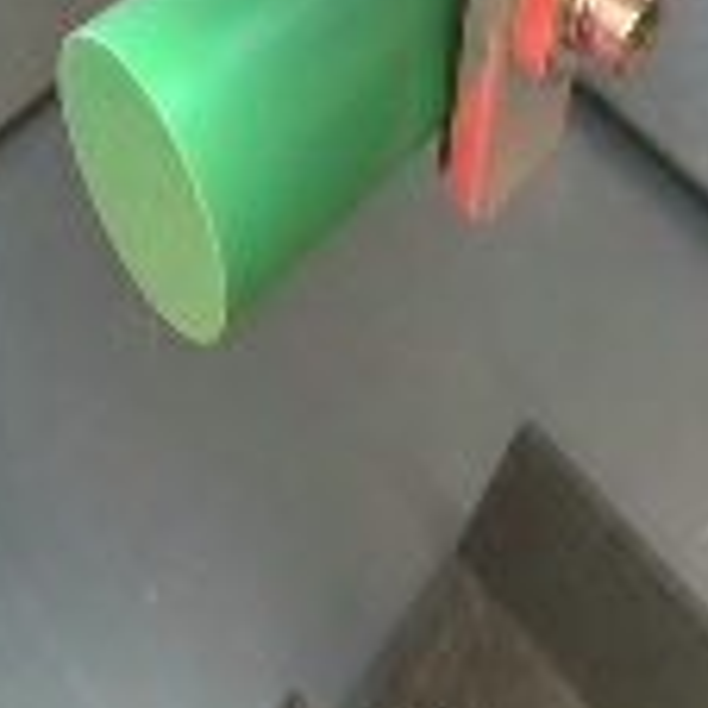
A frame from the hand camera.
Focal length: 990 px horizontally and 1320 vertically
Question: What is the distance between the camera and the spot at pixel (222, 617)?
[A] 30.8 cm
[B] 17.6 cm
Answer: [A]

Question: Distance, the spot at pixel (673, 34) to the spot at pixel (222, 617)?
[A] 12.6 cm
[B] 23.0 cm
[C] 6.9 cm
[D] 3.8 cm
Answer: [B]

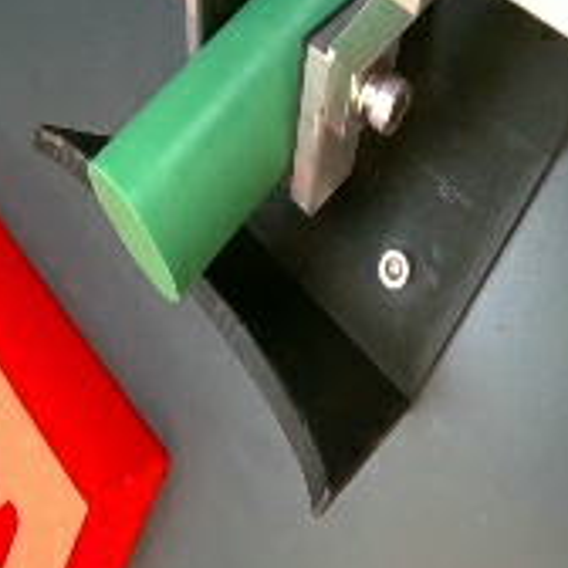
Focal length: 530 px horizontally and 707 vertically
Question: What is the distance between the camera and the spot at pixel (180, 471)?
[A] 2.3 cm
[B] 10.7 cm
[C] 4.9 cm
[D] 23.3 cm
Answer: [D]

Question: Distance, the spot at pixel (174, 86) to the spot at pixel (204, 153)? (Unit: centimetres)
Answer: 1.8 cm

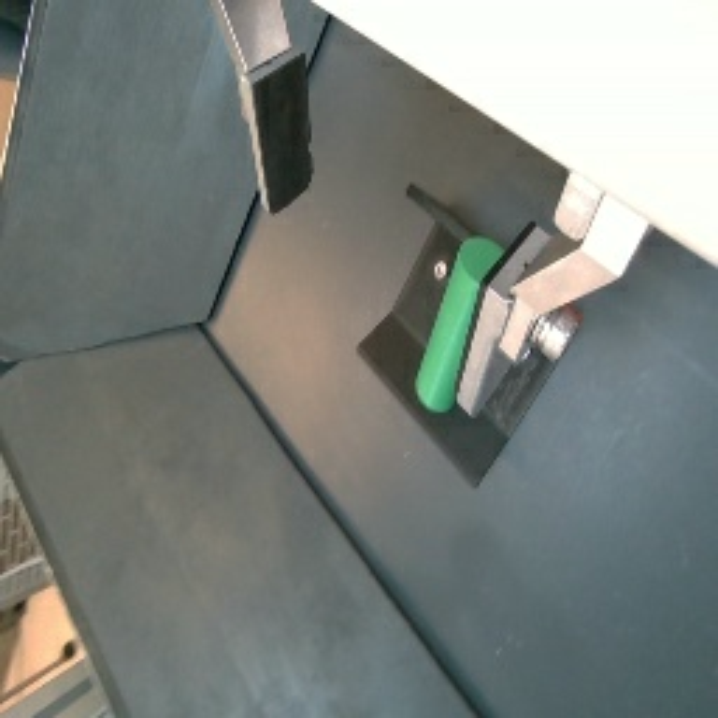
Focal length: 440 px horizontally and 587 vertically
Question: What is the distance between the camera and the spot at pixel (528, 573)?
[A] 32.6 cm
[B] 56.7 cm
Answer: [A]

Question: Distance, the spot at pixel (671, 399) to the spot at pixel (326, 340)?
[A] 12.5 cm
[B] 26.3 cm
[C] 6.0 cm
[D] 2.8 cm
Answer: [B]

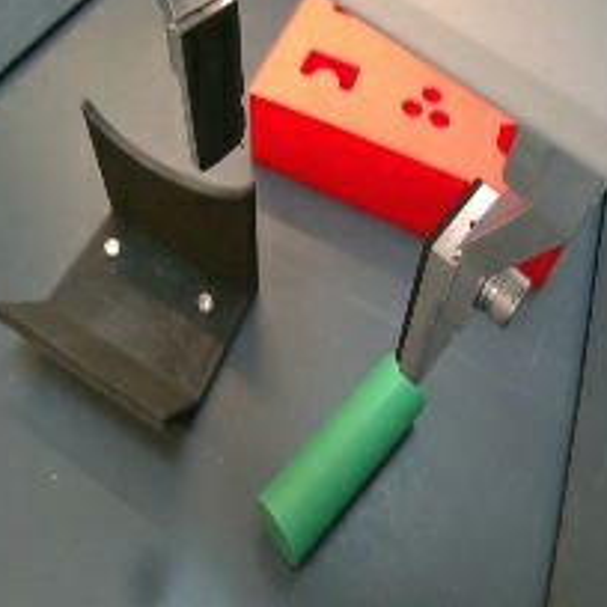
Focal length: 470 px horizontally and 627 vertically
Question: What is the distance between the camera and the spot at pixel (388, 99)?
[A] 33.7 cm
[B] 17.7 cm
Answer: [A]

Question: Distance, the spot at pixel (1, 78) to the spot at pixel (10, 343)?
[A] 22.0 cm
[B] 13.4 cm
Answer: [A]

